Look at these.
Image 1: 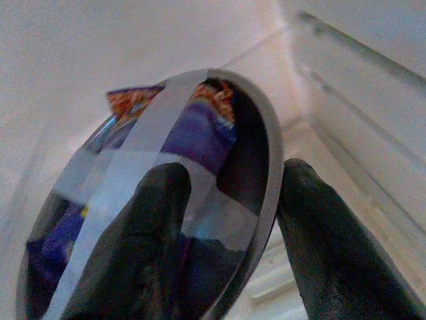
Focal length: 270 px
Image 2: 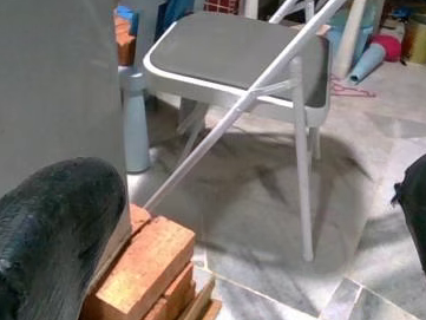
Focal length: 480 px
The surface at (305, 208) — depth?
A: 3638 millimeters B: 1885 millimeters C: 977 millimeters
C
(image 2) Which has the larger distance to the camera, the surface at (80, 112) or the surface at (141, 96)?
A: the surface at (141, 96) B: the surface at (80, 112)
A
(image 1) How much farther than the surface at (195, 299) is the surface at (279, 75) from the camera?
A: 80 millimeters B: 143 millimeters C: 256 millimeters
B
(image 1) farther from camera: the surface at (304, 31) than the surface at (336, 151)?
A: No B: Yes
A
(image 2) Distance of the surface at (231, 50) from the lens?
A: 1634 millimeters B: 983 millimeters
B
